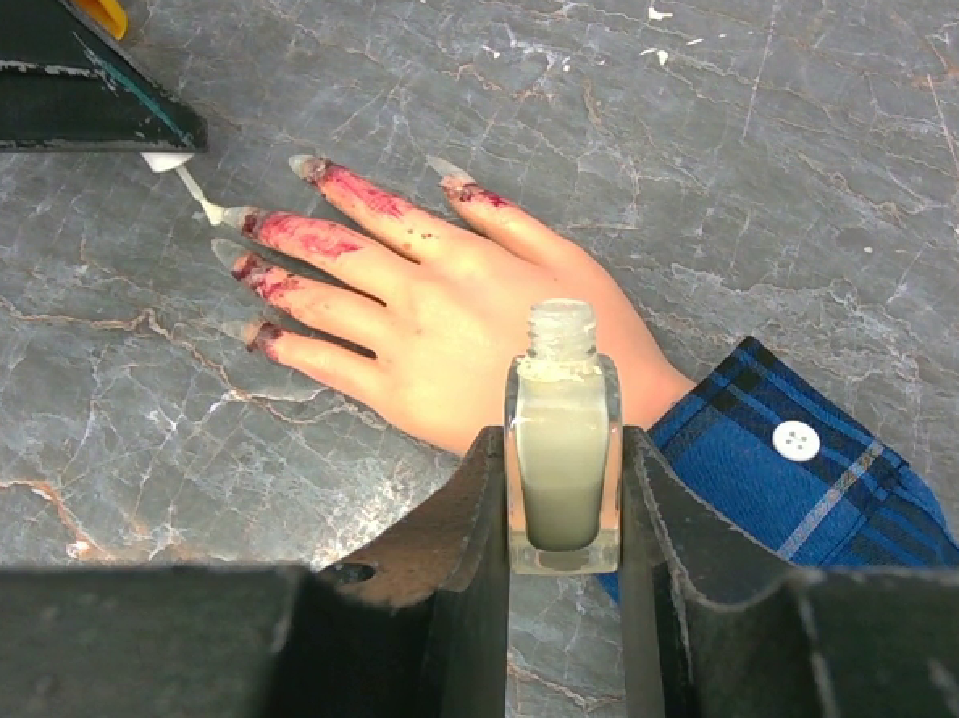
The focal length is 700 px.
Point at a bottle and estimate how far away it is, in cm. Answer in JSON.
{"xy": [562, 400], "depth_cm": 11.5}
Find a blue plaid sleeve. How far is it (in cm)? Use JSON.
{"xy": [838, 509], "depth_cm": 17.8}
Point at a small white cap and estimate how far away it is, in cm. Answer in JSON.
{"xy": [163, 162], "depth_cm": 24.8}
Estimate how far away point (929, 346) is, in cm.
25.5
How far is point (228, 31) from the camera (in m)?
0.306
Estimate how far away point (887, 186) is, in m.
0.281
